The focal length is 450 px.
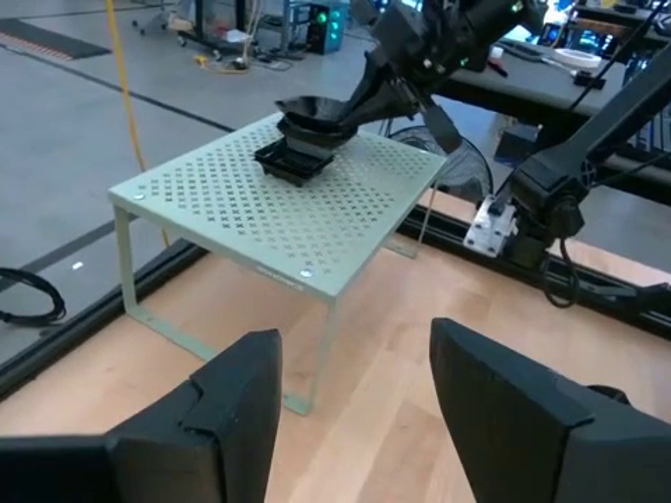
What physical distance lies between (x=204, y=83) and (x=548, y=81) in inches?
122.69

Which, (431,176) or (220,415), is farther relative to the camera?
(431,176)

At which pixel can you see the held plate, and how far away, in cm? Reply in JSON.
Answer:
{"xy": [313, 112], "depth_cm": 53.8}

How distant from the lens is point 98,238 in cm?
187.8

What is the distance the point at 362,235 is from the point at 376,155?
0.173 meters

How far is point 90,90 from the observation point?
3.132m

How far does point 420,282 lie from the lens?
1.976 ft

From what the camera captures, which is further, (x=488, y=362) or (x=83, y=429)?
(x=83, y=429)

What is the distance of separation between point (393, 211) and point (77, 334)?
329 millimetres

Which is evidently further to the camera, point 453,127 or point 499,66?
point 499,66

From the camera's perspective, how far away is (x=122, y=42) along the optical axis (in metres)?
4.108

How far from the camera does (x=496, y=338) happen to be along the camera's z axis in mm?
539

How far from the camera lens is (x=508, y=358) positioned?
83 millimetres

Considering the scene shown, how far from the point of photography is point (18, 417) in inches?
14.29

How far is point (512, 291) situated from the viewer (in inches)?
24.43

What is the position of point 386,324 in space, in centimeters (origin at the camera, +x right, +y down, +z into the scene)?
(5.8, 8.5, 52.9)

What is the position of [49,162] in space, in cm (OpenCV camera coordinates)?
(-150.6, -46.8, 229.0)

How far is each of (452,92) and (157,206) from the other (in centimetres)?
80.1
